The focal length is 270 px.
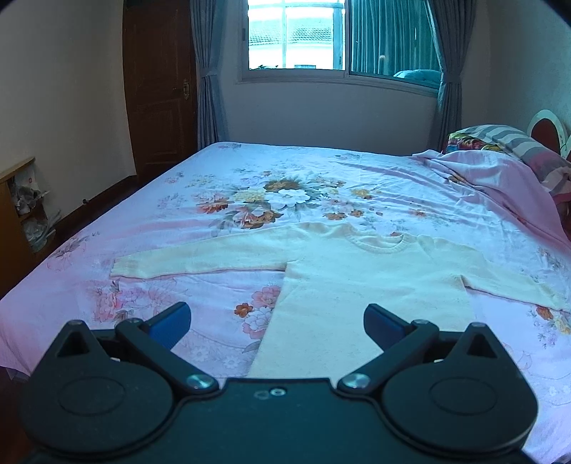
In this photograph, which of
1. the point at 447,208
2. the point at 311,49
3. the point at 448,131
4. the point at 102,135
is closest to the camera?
the point at 447,208

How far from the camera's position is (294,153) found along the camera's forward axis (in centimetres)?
125.6

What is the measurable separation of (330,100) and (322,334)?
1.916 m

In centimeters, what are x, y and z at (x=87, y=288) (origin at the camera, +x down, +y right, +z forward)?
(10.1, -40.9, 45.4)

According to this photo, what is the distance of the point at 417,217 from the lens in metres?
0.689

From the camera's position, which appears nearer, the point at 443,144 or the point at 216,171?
the point at 216,171

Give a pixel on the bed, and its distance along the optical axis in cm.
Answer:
(250, 200), 77.9 cm

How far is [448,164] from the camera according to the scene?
0.972m

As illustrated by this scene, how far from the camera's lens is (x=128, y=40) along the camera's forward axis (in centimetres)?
171.5

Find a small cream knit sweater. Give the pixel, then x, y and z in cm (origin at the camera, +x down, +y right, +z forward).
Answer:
(357, 278), at (7.1, 14.9, 48.3)

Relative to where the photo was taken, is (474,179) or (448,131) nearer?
(474,179)

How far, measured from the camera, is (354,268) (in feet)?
1.675

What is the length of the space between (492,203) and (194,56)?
7.545 ft

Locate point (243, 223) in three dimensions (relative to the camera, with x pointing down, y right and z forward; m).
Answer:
(-0.044, -0.089, 0.670)

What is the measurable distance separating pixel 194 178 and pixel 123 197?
1.759m

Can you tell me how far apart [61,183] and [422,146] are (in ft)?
9.921

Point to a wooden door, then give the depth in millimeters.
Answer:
[161, 89], 1974 millimeters

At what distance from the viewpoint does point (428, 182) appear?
0.944 meters

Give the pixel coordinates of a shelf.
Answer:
(14, 207)

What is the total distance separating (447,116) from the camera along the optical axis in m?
1.545

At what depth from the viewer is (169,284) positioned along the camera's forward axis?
48.3 centimetres
